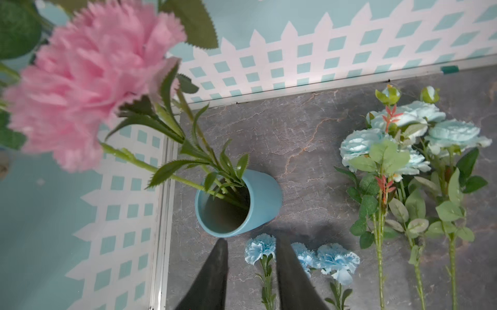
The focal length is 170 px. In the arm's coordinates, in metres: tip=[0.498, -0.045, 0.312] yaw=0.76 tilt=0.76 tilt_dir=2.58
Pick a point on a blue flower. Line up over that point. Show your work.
Blue flower: pixel (337, 258)
Where the gripper would land: (282, 212)
Error right in the image ≈ 0.091 m
Error up in the image ≈ -0.064 m
Image right, in the arm's axes = (cos(yaw), sin(yaw)) = (cos(0.76), sin(0.76)) = (0.725, 0.689)
Image up, in the arm's axes = (-sin(yaw), cos(yaw)) = (-0.689, 0.725)
Move = error right × image right + error up × image up = 0.091 × (0.725, 0.689) + (-0.064) × (-0.689, 0.725) = (0.110, 0.016) m
Target = tip + move = (0.498, -0.045) + (0.110, 0.016) = (0.608, -0.029) m
Distance to move = √(0.110² + 0.016²) = 0.111 m
Lined up before the move (within 0.02 m)? 0.111 ≥ 0.02, so no
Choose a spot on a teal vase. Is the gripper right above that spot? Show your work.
Teal vase: pixel (214, 221)
Where the gripper would land: (282, 212)
Error right in the image ≈ -0.067 m
Error up in the image ≈ 0.002 m
Image right, in the arm's axes = (cos(yaw), sin(yaw)) = (cos(0.76), sin(0.76)) = (0.725, 0.689)
Image up, in the arm's axes = (-sin(yaw), cos(yaw)) = (-0.689, 0.725)
Move = error right × image right + error up × image up = -0.067 × (0.725, 0.689) + 0.002 × (-0.689, 0.725) = (-0.050, -0.045) m
Target = tip + move = (0.498, -0.045) + (-0.050, -0.045) = (0.448, -0.090) m
Distance to move = √((-0.050)² + (-0.045)²) = 0.067 m
Lined up (within 0.02 m)? 0.067 ≥ 0.02, so no
